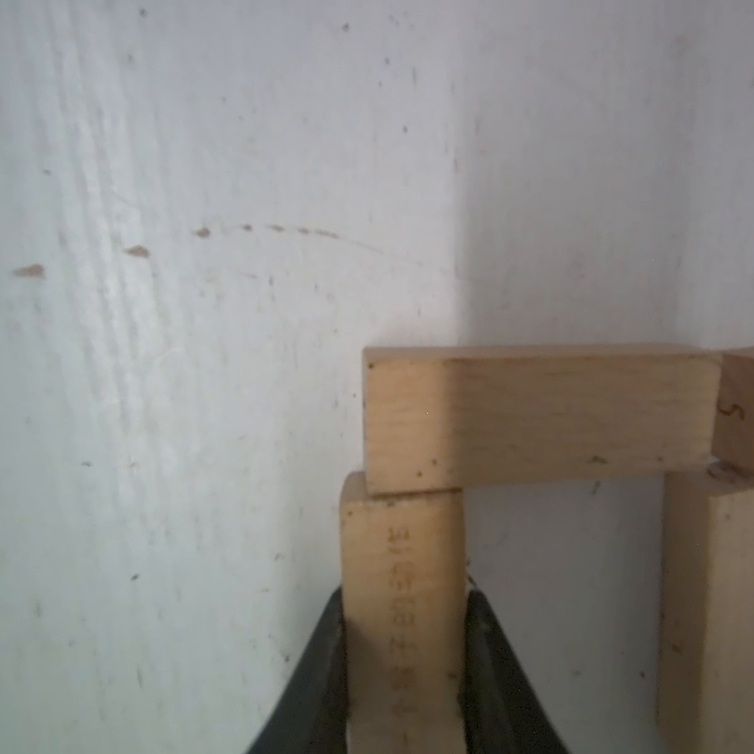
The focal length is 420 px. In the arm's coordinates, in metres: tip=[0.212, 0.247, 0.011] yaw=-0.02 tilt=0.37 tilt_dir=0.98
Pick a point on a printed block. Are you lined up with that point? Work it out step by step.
Printed block: pixel (403, 653)
Spot straight below the gripper: (403, 617)
Gap right in the picture ~ -0.002 m
Gap up in the picture ~ 0.002 m
Picture right, in the arm's axes = (cos(yaw), sin(yaw)) = (cos(-0.02), sin(-0.02)) = (1.000, -0.020)
Picture up, in the arm's axes = (-sin(yaw), cos(yaw)) = (0.020, 1.000)
Move = gap right * picture right + gap up * picture up = -0.002 * (1.000, -0.020) + 0.002 * (0.020, 1.000) = (-0.002, 0.002) m
Target = tip + move = (0.212, 0.247) + (-0.002, 0.002) = (0.210, 0.249) m
Distance to move = sqrt((-0.002)**2 + 0.002**2) = 0.003 m
Lined up (within 0.02 m)? 0.003 < 0.02, so yes
